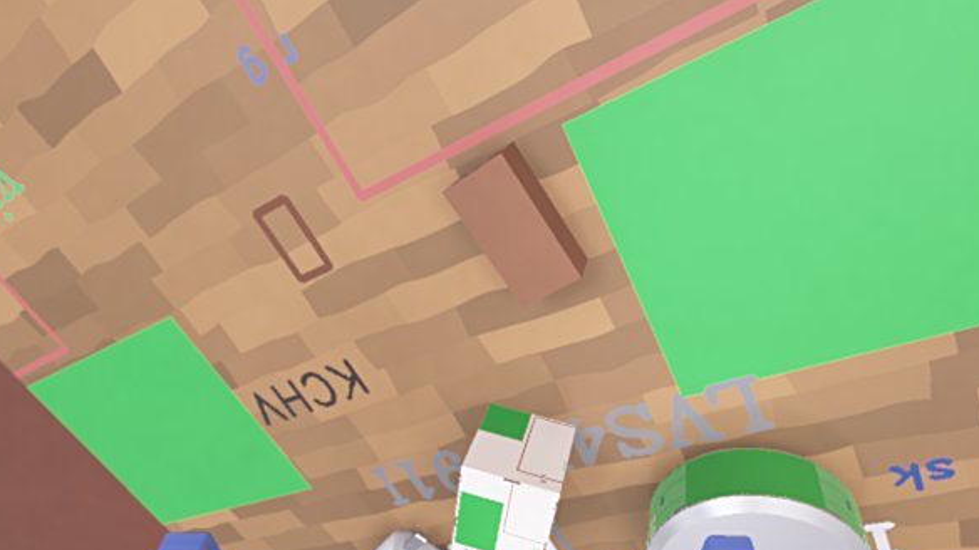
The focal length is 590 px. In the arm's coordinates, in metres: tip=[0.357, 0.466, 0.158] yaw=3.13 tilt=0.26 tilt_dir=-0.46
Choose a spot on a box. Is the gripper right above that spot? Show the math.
Box: pixel (510, 495)
Where the gripper would land: (563, 286)
Offset right in the picture ≈ -0.012 m
Offset up in the picture ≈ -0.080 m
Picture right, in the arm's axes = (cos(yaw), sin(yaw)) = (cos(3.13), sin(3.13)) = (-1.000, 0.012)
Picture up, in the arm's axes = (-sin(yaw), cos(yaw)) = (-0.012, -1.000)
Move = offset right × picture right + offset up × picture up = -0.012 × (-1.000, 0.012) + (-0.080) × (-0.012, -1.000) = (0.013, 0.080) m
Target = tip + move = (0.357, 0.466) + (0.013, 0.080) = (0.370, 0.546) m
Distance to move = √(0.013² + 0.080²) = 0.081 m
Lined up (within 0.02 m)? 0.081 ≥ 0.02, so no
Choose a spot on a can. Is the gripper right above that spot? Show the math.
Can: pixel (782, 527)
Where the gripper would land: (563, 286)
Offset right in the picture ≈ 0.088 m
Offset up in the picture ≈ -0.077 m
Picture right, in the arm's axes = (cos(yaw), sin(yaw)) = (cos(3.13), sin(3.13)) = (-1.000, 0.012)
Picture up, in the arm's axes = (-sin(yaw), cos(yaw)) = (-0.012, -1.000)
Move = offset right × picture right + offset up × picture up = 0.088 × (-1.000, 0.012) + (-0.077) × (-0.012, -1.000) = (-0.087, 0.078) m
Target = tip + move = (0.357, 0.466) + (-0.087, 0.078) = (0.270, 0.544) m
Distance to move = √((-0.087)² + 0.078²) = 0.117 m
Lined up (within 0.02 m)? 0.117 ≥ 0.02, so no
